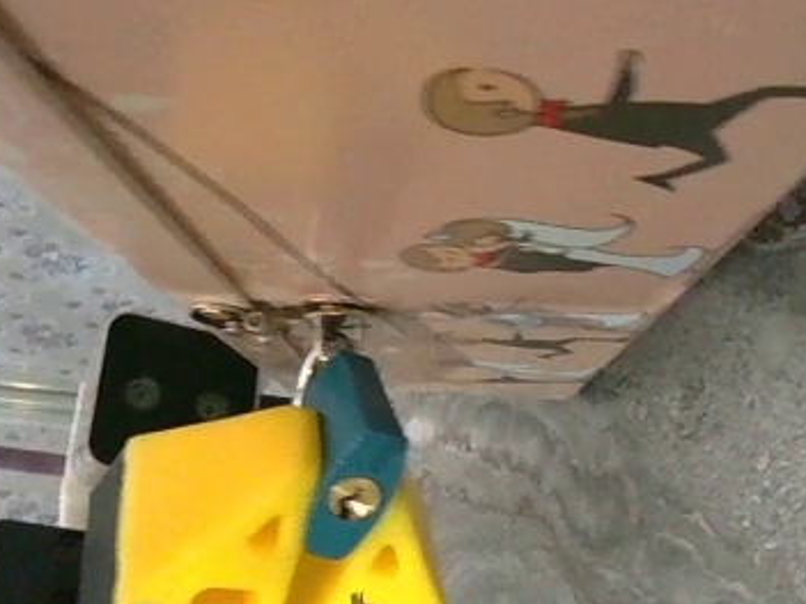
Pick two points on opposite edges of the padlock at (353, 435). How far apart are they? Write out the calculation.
Physical size ≈ 3.1 cm
Opposite edges: (350, 349), (359, 544)
Size in the image = sqrt((359 - 350)^2 + (544 - 349)^2) = 195 px
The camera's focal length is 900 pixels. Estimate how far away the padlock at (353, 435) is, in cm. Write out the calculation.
Distance = focal length * physical size / size in the image = 900 * 3.1 / 195 = 14.3 cm
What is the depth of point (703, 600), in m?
0.208
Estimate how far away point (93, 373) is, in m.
0.224
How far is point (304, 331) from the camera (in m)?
0.177
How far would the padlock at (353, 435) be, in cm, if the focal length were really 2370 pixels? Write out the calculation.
Distance = focal length * physical size / size in the image = 2370 * 3.1 / 195 = 37.7 cm
